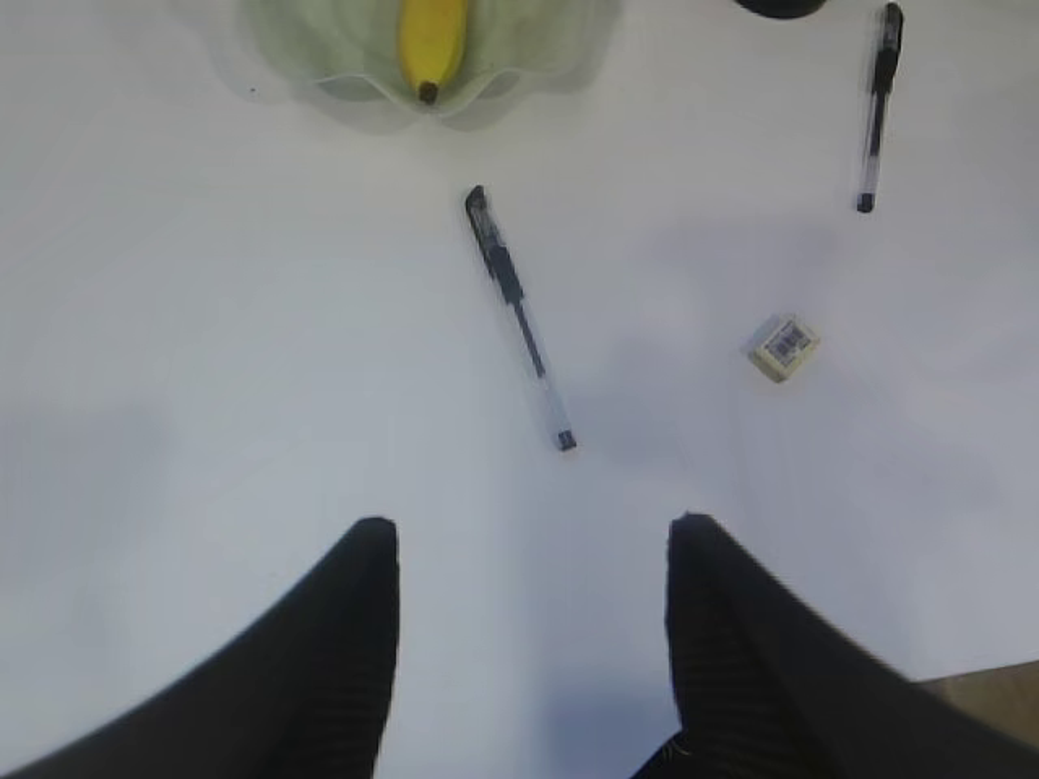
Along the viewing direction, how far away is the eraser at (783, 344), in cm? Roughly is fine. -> Approx. 43 cm.
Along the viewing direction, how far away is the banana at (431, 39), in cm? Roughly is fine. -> Approx. 41 cm.
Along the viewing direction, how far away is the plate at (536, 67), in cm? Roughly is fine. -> Approx. 47 cm.
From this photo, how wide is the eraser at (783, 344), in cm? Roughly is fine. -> Approx. 2 cm.
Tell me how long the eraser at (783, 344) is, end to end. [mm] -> Approx. 34 mm.
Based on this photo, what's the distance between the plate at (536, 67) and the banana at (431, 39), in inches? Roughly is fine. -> Approx. 3 in.
